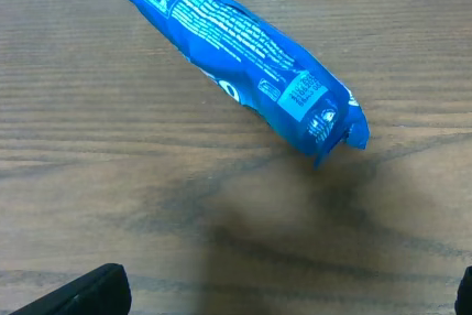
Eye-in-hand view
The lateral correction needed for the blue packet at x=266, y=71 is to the left.
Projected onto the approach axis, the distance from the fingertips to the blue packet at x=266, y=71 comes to 119 mm.
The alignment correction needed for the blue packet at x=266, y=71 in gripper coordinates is 12 mm left and 30 mm up.
